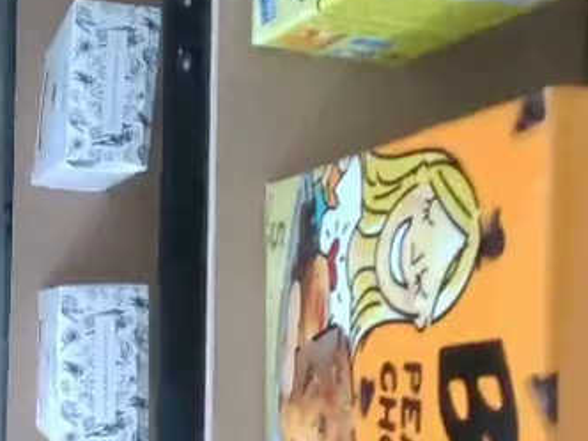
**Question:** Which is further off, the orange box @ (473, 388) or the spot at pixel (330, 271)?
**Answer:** spot at pixel (330, 271)

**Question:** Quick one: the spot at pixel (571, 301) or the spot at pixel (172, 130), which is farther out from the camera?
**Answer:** spot at pixel (172, 130)

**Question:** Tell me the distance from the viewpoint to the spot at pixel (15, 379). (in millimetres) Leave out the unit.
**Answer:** 927

